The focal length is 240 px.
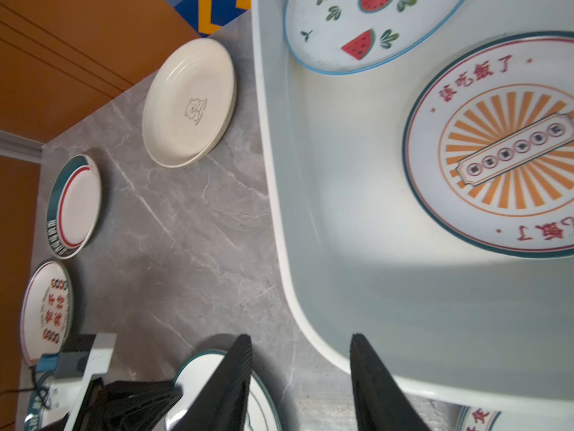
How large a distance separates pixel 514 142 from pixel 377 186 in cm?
12.1

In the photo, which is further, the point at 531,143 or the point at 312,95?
the point at 312,95

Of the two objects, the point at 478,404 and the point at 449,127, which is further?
the point at 449,127

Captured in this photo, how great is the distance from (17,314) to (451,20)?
97.8 centimetres

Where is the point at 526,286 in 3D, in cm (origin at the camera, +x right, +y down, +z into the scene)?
(19.7, 5.5, 18.8)

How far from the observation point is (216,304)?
0.34 metres

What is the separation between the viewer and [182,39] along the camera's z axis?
443mm

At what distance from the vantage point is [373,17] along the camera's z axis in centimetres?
24.4

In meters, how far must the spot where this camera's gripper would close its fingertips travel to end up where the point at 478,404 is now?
0.12

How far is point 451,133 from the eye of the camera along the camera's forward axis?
22.5cm

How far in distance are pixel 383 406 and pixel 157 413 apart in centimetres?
37.2

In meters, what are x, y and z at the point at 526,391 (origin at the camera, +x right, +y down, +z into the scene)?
(0.130, 0.089, 0.126)

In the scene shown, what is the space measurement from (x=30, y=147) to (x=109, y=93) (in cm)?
33.9

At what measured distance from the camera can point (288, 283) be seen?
0.635 ft

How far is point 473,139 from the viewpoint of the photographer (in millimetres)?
216

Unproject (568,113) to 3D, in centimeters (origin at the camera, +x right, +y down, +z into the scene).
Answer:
(23.6, -8.0, 18.7)

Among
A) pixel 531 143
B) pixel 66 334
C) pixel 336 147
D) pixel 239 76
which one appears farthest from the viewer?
pixel 66 334

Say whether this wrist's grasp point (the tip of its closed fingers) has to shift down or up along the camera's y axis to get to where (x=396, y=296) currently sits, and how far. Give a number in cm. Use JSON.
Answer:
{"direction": "down", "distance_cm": 2.7}

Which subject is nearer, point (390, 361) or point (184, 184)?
point (390, 361)

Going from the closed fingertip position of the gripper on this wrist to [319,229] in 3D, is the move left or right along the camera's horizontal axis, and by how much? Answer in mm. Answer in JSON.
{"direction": "right", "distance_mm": 31}

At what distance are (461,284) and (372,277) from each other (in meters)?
0.08

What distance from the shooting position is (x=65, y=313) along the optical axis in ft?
1.68

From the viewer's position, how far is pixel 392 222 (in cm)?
24.4

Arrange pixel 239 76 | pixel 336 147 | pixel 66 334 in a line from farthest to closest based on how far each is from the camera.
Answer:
pixel 66 334, pixel 239 76, pixel 336 147

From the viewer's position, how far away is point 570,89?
7.37 inches

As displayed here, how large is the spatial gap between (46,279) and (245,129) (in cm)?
55.3

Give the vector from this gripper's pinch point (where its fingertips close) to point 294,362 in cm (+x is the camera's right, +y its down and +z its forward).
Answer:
(0.5, 10.9, 18.5)
